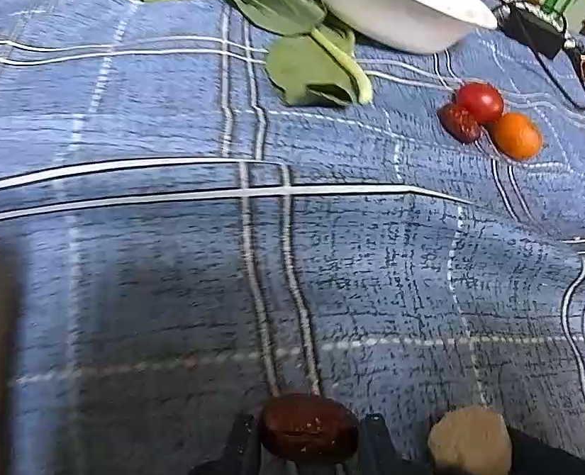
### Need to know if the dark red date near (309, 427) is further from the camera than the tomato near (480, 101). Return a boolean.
false

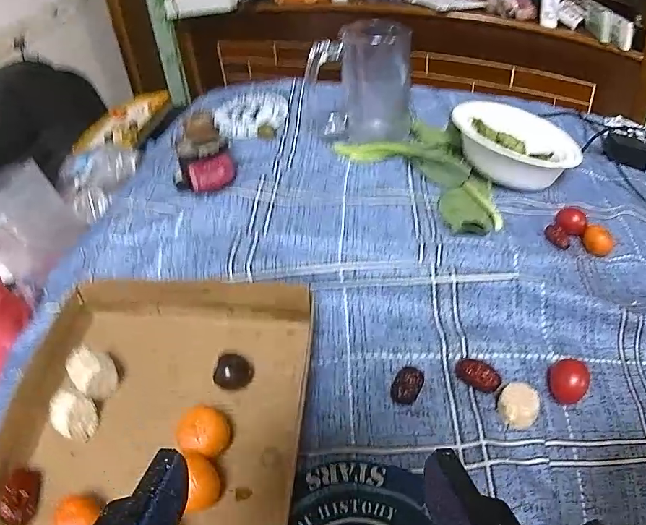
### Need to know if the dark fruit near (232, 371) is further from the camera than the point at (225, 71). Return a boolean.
false

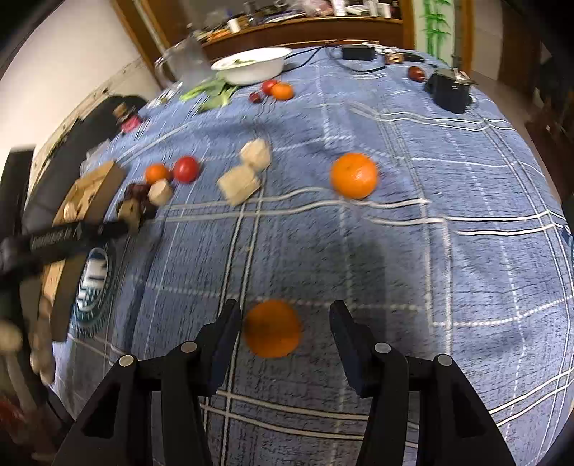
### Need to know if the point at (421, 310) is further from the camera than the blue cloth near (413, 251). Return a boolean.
false

